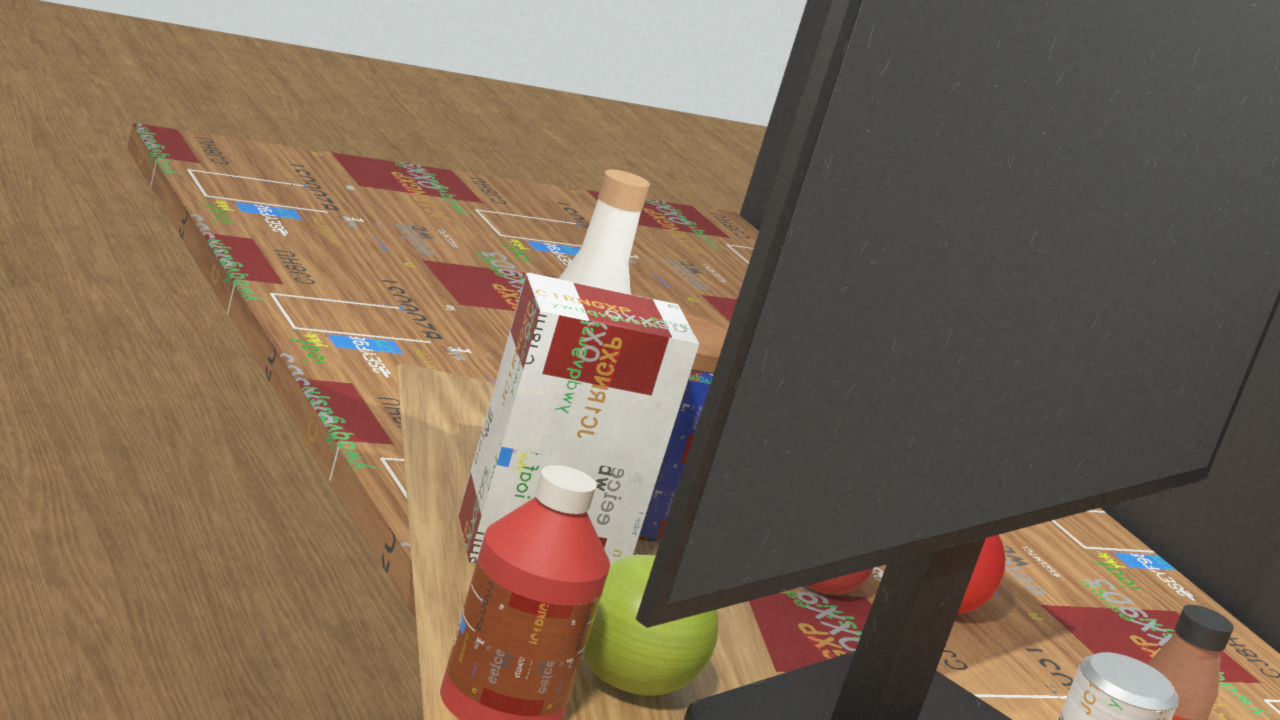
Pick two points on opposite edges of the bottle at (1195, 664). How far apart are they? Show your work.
True size: about 3.6 cm
Edge pixels: (1155, 655), (1219, 670)
Apparent size = sqrt((1219 - 1155)^2 + (670 - 655)^2) = 66 px
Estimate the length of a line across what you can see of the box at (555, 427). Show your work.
True size: about 11.4 cm
Edge pixels: (488, 409), (662, 458)
Apparent size = sqrt((662 - 488)^2 + (458 - 409)^2) = 181 px
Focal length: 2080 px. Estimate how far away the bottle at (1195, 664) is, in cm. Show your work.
Distance = focal length * true size / apparent size = 2080 * 3.6 / 66 = 113.5 cm
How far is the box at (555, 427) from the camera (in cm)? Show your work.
Distance = focal length * true size / apparent size = 2080 * 11.4 / 181 = 131.0 cm
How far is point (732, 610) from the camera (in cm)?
133.6
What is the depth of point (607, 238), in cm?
133.8
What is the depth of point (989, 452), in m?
1.122
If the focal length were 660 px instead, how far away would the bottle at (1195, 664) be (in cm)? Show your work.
Distance = focal length * true size / apparent size = 660 * 3.6 / 66 = 36.0 cm
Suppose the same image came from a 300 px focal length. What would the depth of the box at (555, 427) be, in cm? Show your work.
Distance = focal length * true size / apparent size = 300 * 11.4 / 181 = 18.9 cm
